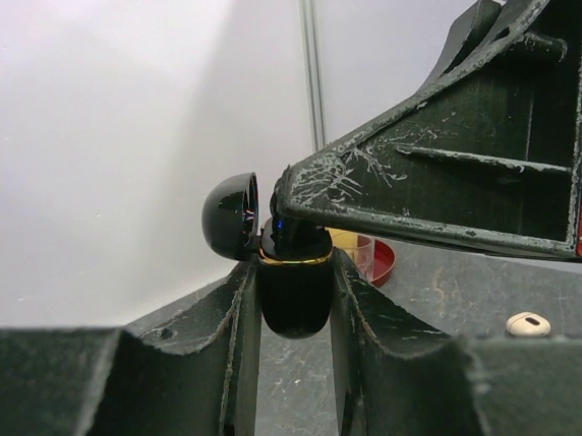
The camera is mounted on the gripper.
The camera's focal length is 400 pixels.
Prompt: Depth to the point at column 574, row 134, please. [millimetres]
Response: The point at column 574, row 134 sits about 106 millimetres away.

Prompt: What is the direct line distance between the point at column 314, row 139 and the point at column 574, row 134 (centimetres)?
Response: That's roughly 97.8 centimetres.

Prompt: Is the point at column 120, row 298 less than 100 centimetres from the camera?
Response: yes

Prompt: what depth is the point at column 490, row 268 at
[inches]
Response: Estimated at 29.7 inches.

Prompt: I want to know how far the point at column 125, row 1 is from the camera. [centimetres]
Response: Its depth is about 67.5 centimetres.

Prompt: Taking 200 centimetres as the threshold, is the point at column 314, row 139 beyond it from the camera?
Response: no

